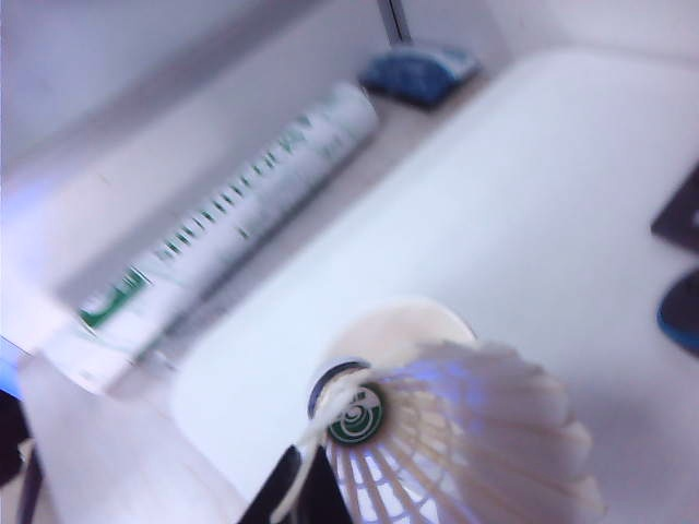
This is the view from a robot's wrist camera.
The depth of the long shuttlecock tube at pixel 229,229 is 474 mm.
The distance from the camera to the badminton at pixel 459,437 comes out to 139 mm.
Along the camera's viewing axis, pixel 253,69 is 550 mm out.
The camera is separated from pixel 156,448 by 405 mm.
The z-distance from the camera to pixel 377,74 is 615 mm.
